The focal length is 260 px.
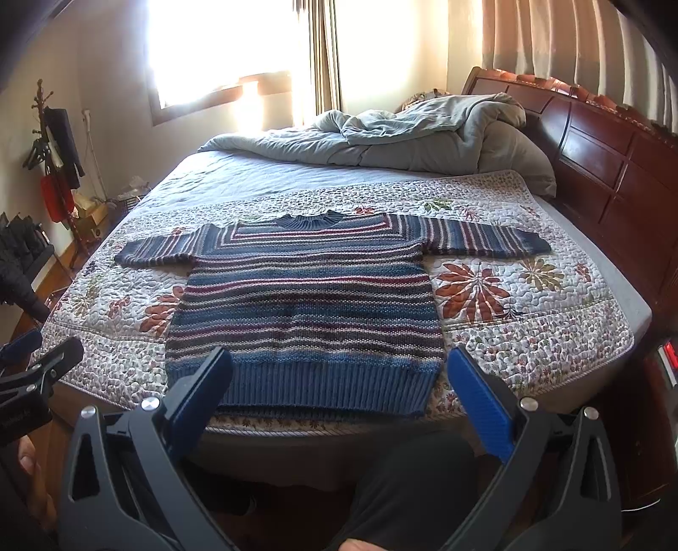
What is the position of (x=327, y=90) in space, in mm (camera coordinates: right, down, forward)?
(-101, -1450, 1625)

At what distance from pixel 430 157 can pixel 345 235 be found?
1.931ft

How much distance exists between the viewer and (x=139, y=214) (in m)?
0.882

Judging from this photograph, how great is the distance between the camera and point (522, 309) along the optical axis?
16.94 inches

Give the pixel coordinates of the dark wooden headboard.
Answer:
(601, 153)

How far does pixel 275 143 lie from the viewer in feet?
3.965

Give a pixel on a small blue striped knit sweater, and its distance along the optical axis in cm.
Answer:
(305,305), 45.4 cm

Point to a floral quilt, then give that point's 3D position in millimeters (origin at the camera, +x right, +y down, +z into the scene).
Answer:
[529, 322], at (372, 88, 407)

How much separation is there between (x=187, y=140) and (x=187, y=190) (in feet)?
4.358

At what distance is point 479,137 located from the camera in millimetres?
823

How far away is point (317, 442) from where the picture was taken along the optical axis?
1.022ft

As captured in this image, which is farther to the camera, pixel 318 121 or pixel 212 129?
pixel 212 129

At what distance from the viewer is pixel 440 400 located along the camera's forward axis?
1.074 feet

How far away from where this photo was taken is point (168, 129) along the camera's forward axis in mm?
1708

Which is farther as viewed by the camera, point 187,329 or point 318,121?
point 318,121

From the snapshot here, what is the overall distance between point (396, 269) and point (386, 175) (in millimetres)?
591

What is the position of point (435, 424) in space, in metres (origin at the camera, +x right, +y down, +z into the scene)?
(0.133, 0.204, 0.305)

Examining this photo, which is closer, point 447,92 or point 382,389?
point 382,389

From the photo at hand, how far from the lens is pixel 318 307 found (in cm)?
45.2

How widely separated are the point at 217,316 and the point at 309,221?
373mm
